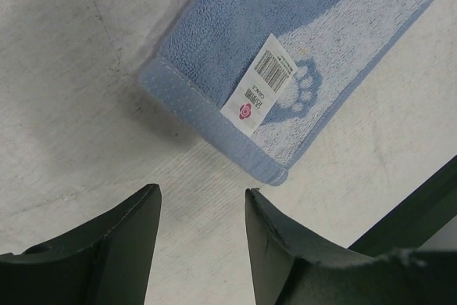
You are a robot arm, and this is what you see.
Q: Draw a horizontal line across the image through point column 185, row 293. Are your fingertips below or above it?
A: Above.
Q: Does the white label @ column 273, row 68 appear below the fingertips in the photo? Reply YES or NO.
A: NO.
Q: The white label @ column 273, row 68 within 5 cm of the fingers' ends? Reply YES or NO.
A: NO.
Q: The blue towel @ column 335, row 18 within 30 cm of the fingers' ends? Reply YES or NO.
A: YES.
